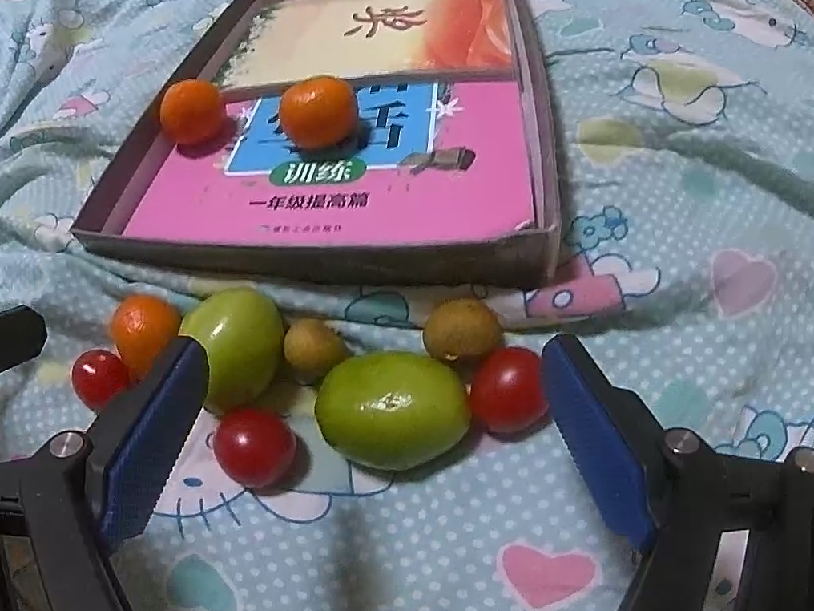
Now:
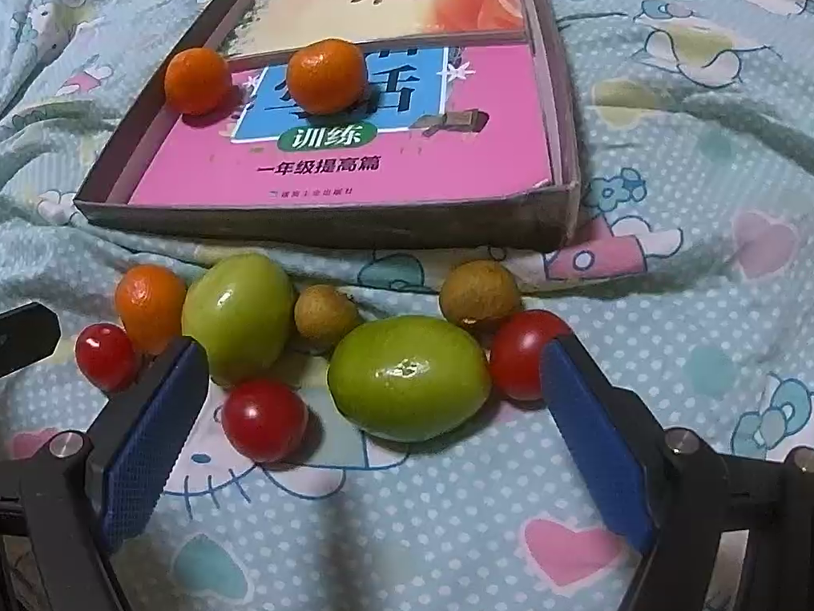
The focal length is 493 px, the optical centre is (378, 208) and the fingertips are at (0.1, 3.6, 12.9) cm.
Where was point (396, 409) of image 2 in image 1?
[380, 439]
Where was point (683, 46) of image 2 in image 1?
[669, 82]
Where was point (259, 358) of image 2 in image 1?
[250, 386]
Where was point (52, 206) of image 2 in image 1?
[49, 231]
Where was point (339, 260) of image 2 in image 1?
[327, 296]
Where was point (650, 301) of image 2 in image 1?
[628, 338]
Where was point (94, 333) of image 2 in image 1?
[90, 359]
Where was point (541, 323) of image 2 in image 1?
[521, 359]
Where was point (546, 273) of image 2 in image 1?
[526, 311]
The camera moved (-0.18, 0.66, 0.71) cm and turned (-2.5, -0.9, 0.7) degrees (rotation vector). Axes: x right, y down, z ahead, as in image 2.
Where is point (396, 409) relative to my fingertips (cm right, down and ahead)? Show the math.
In image 1: (380, 439)
Lens distortion: too large to triangulate
Depth ≈ 14.2 cm
Right of the camera ≈ 0.6 cm
Down from the camera ≈ 6.1 cm
Offset = (right, down, depth) - fingertips = (0.6, 6.1, 14.2) - (0.1, 3.6, 12.9) = (0.5, 2.5, 1.3) cm
Between the fingers? no
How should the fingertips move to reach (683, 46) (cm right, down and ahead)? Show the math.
In image 1: (669, 82)
Lens distortion: too large to triangulate
Depth ≈ 22.2 cm
Right of the camera ≈ 16.8 cm
Down from the camera ≈ -8.9 cm
Offset = (right, down, depth) - fingertips = (16.8, -8.9, 22.2) - (0.1, 3.6, 12.9) = (16.7, -12.5, 9.3) cm
Between the fingers? no
